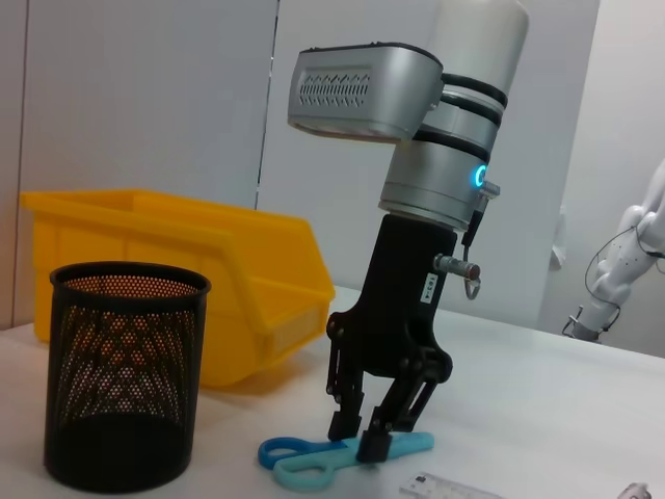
Could you figure out which of the pen holder located at (125, 374) and the point at (227, 420) is farther away?
1. the point at (227, 420) 2. the pen holder located at (125, 374)
Answer: 1
Work out how far the point at (362, 477) is from the camera's viewpoint.
1. 0.374 m 2. 0.213 m
Answer: 1
Estimate the distance between the camera and the scissors located at (312, 463).
1. 0.373 m 2. 0.815 m
Answer: 1
Tell me if the point at (117, 246) is nearer to the camera than 0.2 m.
1. Yes 2. No
Answer: 2
Compare the depth of the point at (145, 121) and the point at (251, 146). Which is farther?
1. the point at (251, 146) 2. the point at (145, 121)
Answer: 1
Please verify whether the lens is less than 0.2 m from the point at (262, 218).
1. Yes 2. No
Answer: 2
I'd like the distance from the camera to the point at (295, 471).
1. 0.575 m 2. 0.370 m 3. 0.894 m
Answer: 2
Measure how far the scissors located at (312, 463) and the point at (251, 146) are from each other.
1. 0.093 m 2. 0.564 m 3. 0.309 m 4. 0.169 m
Answer: 2
